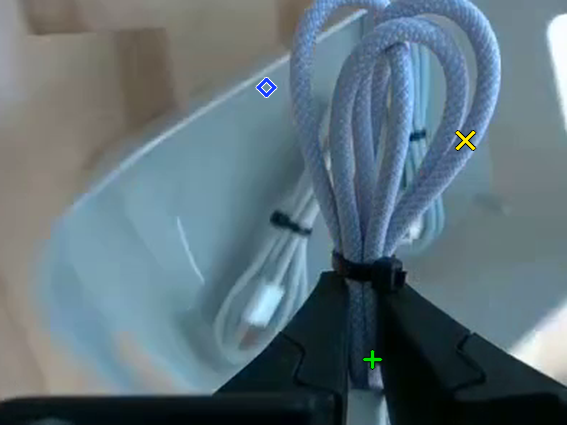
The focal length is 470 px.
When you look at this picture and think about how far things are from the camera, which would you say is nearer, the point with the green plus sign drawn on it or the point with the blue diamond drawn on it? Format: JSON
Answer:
{"result": "point with the green plus sign drawn on it"}
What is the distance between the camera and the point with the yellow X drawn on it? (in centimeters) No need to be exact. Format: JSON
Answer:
{"result_cm": 10}
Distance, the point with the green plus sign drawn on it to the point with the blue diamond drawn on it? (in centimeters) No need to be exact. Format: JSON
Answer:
{"result_cm": 13}
